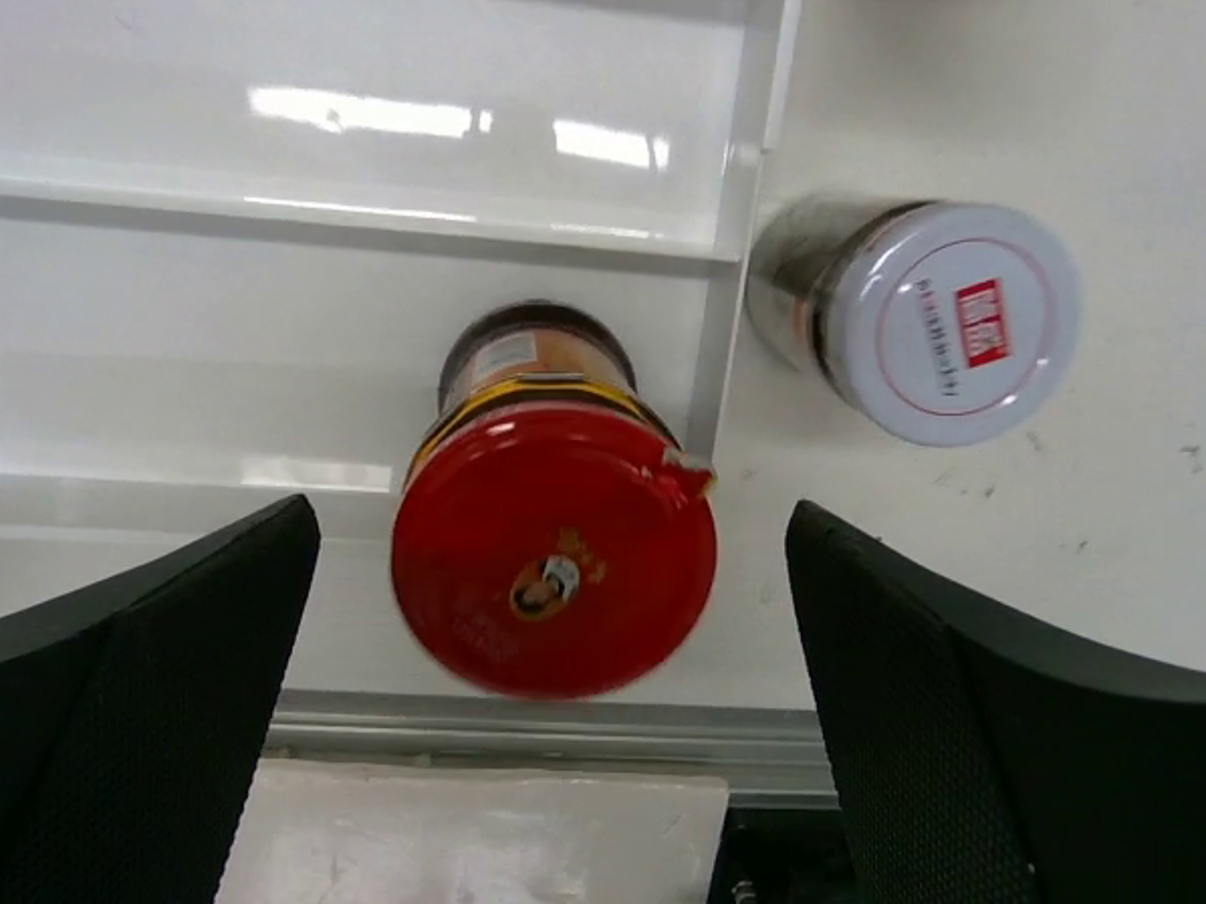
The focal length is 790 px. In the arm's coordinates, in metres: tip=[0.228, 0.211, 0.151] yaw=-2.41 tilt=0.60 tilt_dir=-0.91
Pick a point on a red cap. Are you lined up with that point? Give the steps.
Red cap: at (553, 551)
Going straight down, the gripper lands at: (549, 519)
Offset right in the picture ≈ 0.000 m
Offset up in the picture ≈ -0.007 m
Picture right, in the arm's axes = (cos(yaw), sin(yaw)) = (cos(-2.41), sin(-2.41)) = (-0.744, -0.668)
Picture up, in the arm's axes = (-sin(yaw), cos(yaw)) = (0.668, -0.744)
Move = offset right · picture right + offset up · picture up = 0.000 · (-0.744, -0.668) + (-0.007) · (0.668, -0.744) = (-0.005, 0.005) m
New position = tip + move = (0.228, 0.211) + (-0.005, 0.005) = (0.223, 0.216) m
Length of the move = √((-0.005)² + 0.005²) = 0.007 m
Lined up (within 0.02 m)? 0.007 < 0.02, so yes
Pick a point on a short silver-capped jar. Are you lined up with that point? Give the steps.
Short silver-capped jar: at (948, 319)
Going straight down, the gripper lands at: (549, 519)
Offset right in the picture ≈ 0.097 m
Offset up in the picture ≈ 0.030 m
Picture right, in the arm's axes = (cos(yaw), sin(yaw)) = (cos(-2.41), sin(-2.41)) = (-0.744, -0.668)
Picture up, in the arm's axes = (-sin(yaw), cos(yaw)) = (0.668, -0.744)
Move = offset right · picture right + offset up · picture up = 0.097 · (-0.744, -0.668) + 0.030 · (0.668, -0.744) = (-0.052, -0.087) m
New position = tip + move = (0.228, 0.211) + (-0.052, -0.087) = (0.176, 0.124) m
Length of the move = √((-0.052)² + (-0.087)²) = 0.101 m
Lined up (within 0.02 m)? 0.101 ≥ 0.02, so no
